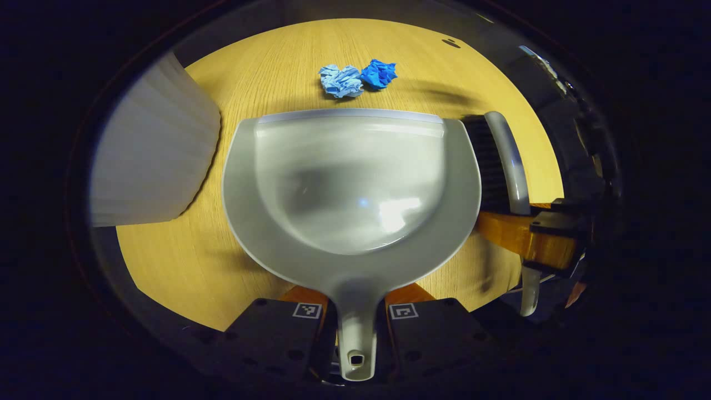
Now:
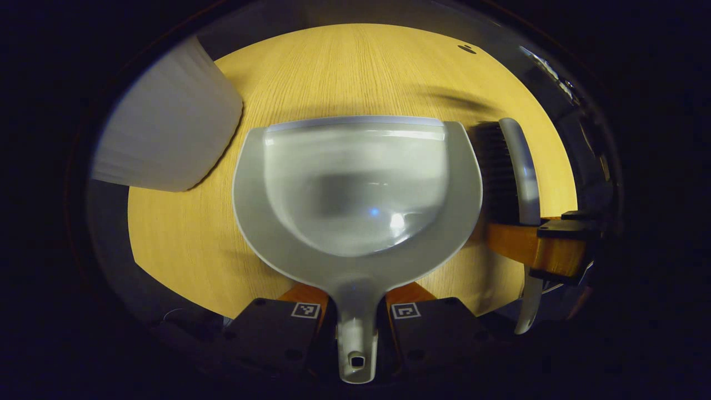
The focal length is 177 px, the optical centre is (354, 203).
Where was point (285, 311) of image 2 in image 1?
on the gripper
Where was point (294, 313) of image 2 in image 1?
on the gripper
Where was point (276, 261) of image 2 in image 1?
moved
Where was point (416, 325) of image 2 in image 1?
on the gripper
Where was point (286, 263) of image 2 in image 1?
moved
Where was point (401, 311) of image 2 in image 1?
on the gripper
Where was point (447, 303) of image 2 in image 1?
on the gripper
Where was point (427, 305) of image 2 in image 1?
on the gripper
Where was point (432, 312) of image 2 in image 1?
on the gripper
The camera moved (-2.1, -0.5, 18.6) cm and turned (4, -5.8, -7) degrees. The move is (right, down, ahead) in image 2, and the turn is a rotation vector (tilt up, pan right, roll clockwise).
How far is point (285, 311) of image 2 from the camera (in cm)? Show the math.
Match in image 1: it moves with the camera, so can't triangulate
Estimated depth ≈ 6.6 cm
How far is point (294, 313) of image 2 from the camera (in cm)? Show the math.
Match in image 1: it moves with the camera, so can't triangulate
Estimated depth ≈ 6.5 cm
